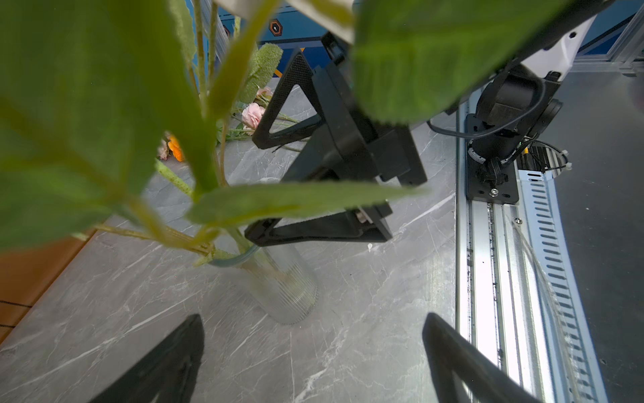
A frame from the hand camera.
Let me know the depth of the surface at (162, 320). (Unit: centimeters) -> Approx. 36.9 centimetres.
What's the as-the-crow-flies distance from the surface at (409, 344) to the surface at (195, 373)? (Unit: centimeters) -> Approx. 28.6 centimetres.
What distance separates the surface at (174, 358) from the camera? (Unit: centimeters) -> Approx. 7.4 centimetres.
What distance is the surface at (351, 368) from the camera at? (Unit: centimeters) -> Approx. 28.7 centimetres.
